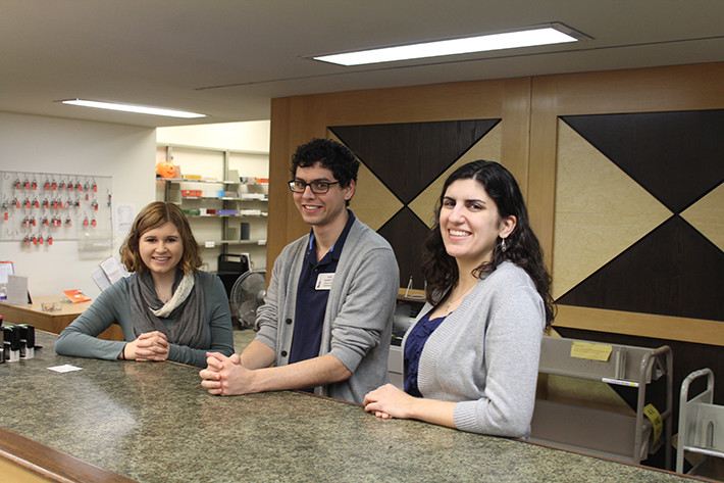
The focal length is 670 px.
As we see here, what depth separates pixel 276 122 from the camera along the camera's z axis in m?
5.16

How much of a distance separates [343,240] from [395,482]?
1043 millimetres

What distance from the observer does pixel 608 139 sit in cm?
386

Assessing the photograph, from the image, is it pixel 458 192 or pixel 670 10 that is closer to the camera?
pixel 458 192

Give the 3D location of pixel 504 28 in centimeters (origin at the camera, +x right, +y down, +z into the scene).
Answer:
(61, -91, 285)

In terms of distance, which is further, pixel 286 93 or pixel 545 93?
pixel 286 93

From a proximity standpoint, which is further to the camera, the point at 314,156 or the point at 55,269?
the point at 55,269

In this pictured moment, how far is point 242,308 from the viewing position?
20.4ft

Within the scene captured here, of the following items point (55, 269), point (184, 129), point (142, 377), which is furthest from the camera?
point (184, 129)

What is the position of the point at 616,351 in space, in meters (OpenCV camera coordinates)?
(1.38, 0.60, 3.64)

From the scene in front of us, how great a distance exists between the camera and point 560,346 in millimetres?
3832

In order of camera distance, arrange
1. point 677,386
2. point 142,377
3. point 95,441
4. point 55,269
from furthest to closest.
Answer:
point 55,269
point 677,386
point 142,377
point 95,441

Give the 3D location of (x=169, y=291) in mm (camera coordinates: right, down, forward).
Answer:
(-717, 186, 2498)

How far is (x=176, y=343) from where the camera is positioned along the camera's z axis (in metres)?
2.46

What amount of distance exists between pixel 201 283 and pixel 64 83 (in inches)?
113

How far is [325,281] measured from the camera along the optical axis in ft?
7.17

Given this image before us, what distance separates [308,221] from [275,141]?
3118 mm

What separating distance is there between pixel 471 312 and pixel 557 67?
2574mm

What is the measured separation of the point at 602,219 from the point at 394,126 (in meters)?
1.56

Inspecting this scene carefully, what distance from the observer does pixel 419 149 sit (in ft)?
15.0

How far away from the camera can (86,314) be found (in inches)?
95.7

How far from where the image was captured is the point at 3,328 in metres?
2.25

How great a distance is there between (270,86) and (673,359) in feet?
9.99
